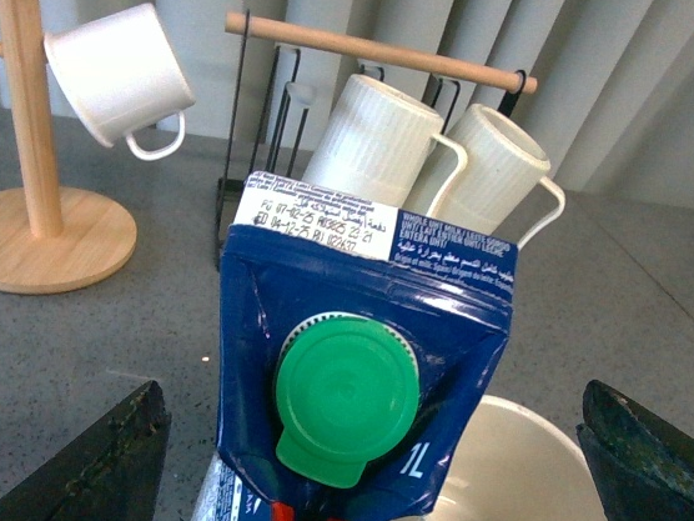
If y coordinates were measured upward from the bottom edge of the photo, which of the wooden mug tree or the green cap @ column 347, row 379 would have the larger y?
the wooden mug tree
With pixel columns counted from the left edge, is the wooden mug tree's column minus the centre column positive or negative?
negative
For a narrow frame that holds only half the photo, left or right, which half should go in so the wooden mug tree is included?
left
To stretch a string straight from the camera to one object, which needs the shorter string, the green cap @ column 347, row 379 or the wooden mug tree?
the green cap
